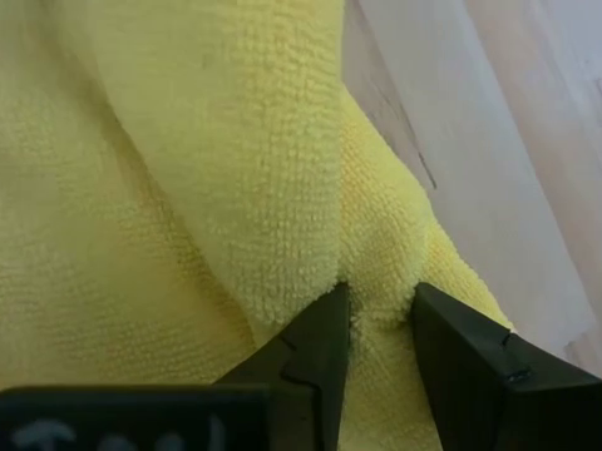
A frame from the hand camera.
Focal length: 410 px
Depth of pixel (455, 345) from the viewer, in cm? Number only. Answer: 7.3
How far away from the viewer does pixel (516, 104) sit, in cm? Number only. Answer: 14.4
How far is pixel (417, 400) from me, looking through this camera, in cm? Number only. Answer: 9.5
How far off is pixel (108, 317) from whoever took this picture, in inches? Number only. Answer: 3.9
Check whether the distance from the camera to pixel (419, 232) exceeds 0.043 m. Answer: Yes
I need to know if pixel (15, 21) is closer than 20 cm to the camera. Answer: Yes
